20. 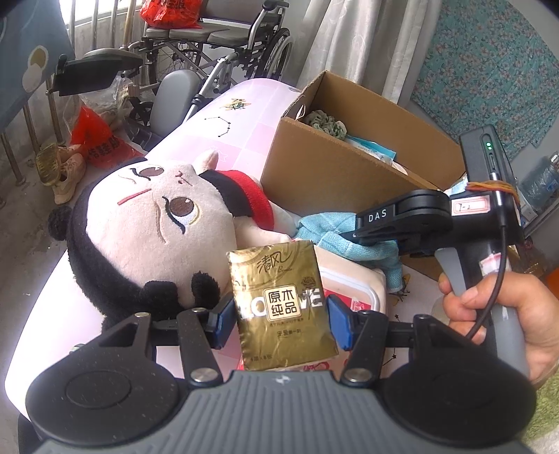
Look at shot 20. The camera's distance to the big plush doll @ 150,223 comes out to 5.9 inches.
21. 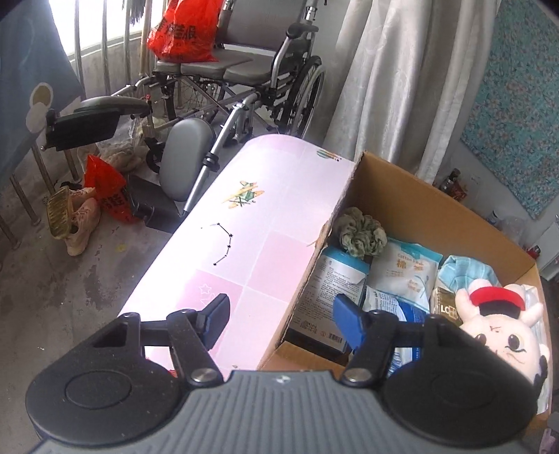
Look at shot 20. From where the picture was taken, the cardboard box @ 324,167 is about 10.5 inches away.
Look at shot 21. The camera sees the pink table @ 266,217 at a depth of 14.6 inches.
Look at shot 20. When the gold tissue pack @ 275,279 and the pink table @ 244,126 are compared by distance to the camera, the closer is the gold tissue pack.
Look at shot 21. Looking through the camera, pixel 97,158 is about 26.8 inches away.
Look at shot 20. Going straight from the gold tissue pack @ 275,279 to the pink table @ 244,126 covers 14.4 inches.
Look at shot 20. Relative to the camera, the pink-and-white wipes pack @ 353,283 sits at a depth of 8.8 inches.
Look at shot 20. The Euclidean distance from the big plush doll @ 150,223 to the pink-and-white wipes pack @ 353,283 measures 6.8 inches.
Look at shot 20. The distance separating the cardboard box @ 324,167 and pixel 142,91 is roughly 44.1 inches.
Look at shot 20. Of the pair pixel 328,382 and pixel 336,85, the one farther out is pixel 336,85.
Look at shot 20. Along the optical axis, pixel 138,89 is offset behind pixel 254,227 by 26.1 inches.
